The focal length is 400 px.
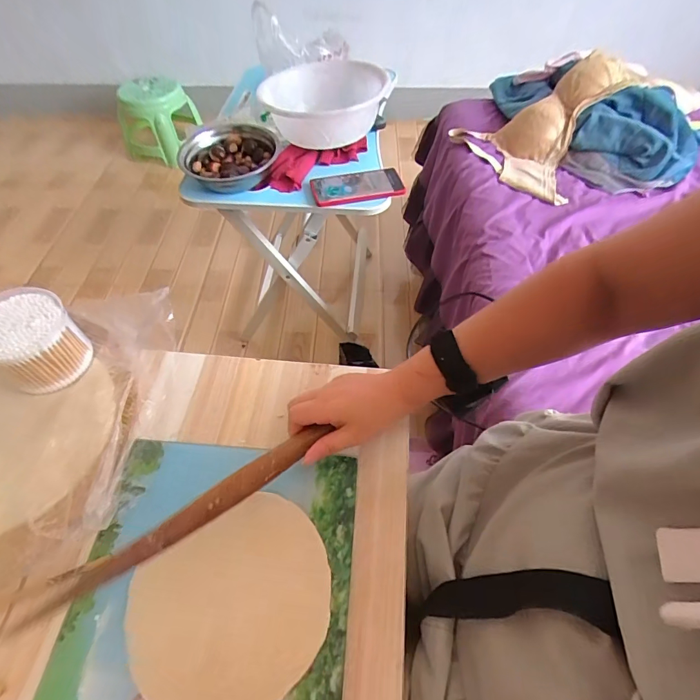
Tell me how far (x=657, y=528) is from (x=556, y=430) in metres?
0.200

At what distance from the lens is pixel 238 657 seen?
33.8cm

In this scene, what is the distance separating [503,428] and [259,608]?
312 millimetres

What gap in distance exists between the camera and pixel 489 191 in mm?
797

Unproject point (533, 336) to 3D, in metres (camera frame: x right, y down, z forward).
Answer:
(0.155, -0.011, 0.342)

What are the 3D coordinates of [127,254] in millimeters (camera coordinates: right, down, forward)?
(-794, -339, 1443)

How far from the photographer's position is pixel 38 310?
1.457 feet

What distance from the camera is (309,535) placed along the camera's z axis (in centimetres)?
39.2

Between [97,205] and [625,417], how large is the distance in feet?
6.229

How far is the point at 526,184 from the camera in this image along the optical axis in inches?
31.89

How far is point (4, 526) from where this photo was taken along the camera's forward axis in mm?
374

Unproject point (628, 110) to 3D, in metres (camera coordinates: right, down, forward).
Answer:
(0.536, -0.461, 0.780)

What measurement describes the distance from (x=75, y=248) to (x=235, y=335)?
25.63 inches

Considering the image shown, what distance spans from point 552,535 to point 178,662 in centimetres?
31.5

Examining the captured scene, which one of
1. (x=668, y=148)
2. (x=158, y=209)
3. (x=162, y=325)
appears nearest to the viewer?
(x=162, y=325)

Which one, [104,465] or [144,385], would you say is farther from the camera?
[144,385]

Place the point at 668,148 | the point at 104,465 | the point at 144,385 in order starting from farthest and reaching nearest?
the point at 668,148, the point at 144,385, the point at 104,465

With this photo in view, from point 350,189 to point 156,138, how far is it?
1.478 meters

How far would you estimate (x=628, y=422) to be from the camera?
0.256 m

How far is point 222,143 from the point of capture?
79.3cm

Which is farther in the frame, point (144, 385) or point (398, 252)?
point (398, 252)

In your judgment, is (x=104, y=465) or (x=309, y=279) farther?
(x=309, y=279)

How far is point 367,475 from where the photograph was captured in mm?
431
